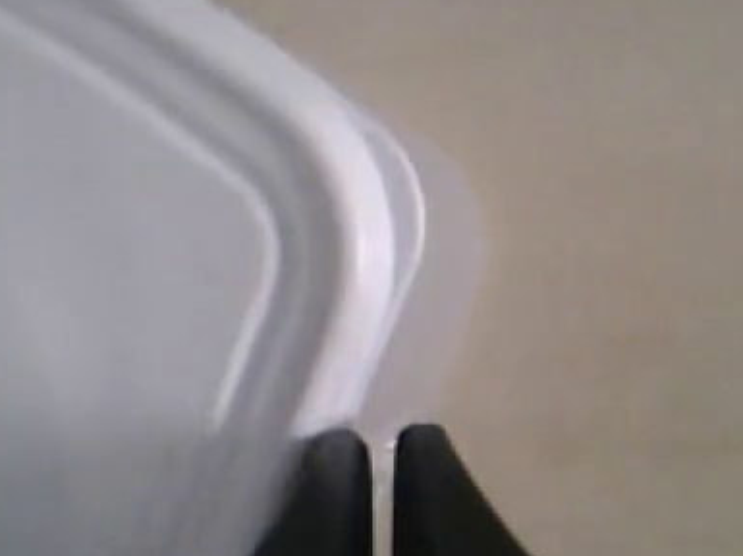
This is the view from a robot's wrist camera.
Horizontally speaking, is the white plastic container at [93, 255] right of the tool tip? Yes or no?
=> no
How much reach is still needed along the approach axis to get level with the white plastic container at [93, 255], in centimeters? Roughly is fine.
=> approx. 8cm
